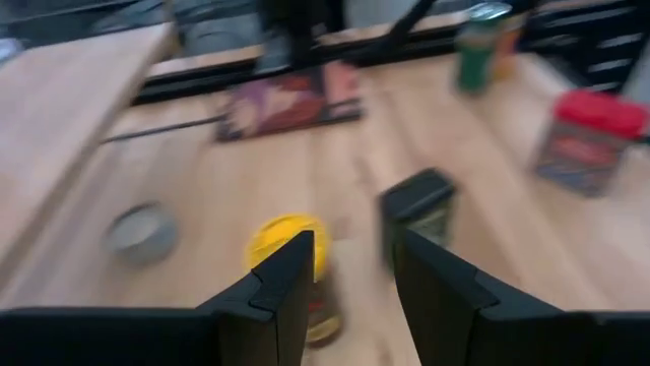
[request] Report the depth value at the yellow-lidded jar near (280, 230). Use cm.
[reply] approximately 19.9 cm
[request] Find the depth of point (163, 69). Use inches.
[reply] approximately 25.8 in
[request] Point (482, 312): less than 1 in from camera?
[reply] no
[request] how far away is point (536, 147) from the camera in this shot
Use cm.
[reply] approximately 37.0 cm
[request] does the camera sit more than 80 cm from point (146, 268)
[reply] no
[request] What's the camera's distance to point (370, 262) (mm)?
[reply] approximately 298 mm
